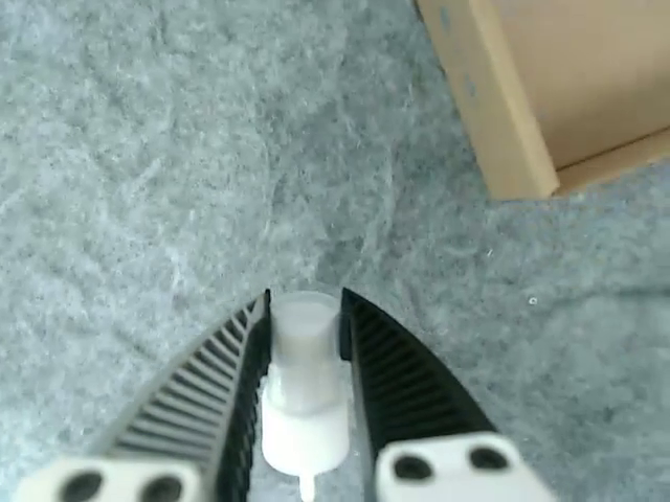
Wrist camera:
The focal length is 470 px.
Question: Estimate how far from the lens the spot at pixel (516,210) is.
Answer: 181 mm

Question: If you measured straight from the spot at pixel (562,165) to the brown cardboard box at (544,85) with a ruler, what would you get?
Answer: 31 mm

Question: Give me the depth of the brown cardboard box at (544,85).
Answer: 176 mm

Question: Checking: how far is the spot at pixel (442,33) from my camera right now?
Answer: 162 mm

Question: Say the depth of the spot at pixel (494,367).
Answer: 186 mm

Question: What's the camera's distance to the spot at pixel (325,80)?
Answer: 179 mm

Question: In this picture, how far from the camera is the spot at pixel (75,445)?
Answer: 209 mm

